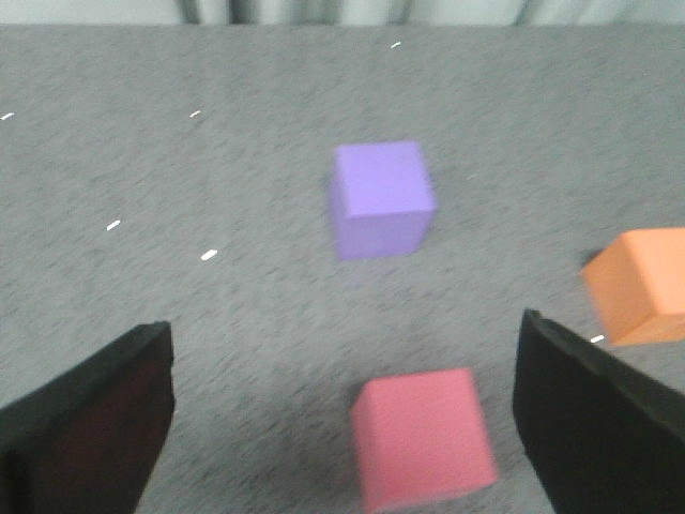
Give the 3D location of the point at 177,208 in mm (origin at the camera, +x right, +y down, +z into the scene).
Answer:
(-128, -19, 405)

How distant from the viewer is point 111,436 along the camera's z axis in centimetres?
8.1

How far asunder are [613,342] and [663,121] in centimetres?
26.0

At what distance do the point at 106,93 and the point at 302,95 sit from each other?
0.17m

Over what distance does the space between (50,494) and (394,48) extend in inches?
20.63

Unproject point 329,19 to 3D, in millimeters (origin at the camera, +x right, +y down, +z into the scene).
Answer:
(-15, -223, 550)

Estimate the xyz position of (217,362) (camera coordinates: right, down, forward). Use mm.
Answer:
(-82, 84, 344)

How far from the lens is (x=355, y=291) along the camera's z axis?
0.38 meters

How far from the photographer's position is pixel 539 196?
1.478 feet

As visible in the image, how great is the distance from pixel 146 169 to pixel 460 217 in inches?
10.09

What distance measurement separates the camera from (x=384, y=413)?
280 millimetres

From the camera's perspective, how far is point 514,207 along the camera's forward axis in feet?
1.45

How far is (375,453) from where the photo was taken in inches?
11.05

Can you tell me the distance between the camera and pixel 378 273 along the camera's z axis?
392mm

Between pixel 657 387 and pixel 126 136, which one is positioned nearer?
pixel 657 387

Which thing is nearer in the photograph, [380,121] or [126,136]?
[126,136]

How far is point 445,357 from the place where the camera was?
0.36 m

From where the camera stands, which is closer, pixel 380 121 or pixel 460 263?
pixel 460 263

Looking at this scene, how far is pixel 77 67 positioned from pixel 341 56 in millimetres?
242

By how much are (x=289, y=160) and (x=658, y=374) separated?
320mm

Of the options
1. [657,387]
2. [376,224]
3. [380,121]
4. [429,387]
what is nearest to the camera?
[657,387]

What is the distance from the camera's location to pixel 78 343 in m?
0.34

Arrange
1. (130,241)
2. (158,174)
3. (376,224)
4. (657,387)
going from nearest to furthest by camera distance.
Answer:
(657,387) → (376,224) → (130,241) → (158,174)
